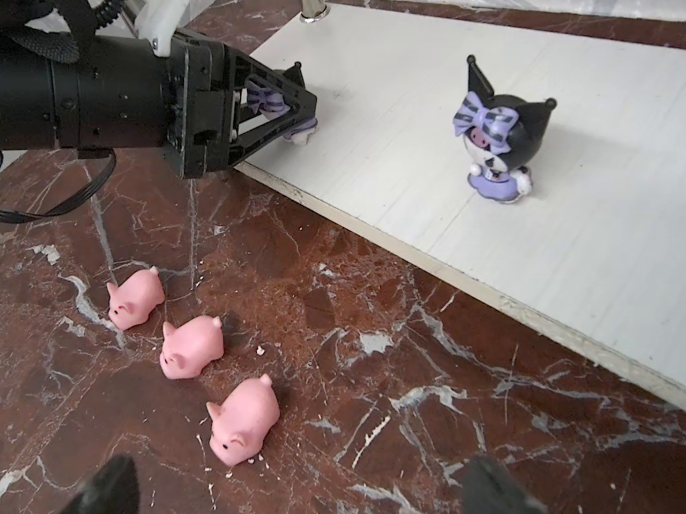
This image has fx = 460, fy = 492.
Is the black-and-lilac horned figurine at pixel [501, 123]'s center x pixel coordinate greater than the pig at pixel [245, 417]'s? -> yes
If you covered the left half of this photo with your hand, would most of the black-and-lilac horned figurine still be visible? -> yes
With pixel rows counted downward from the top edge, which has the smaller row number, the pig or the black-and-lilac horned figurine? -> the black-and-lilac horned figurine
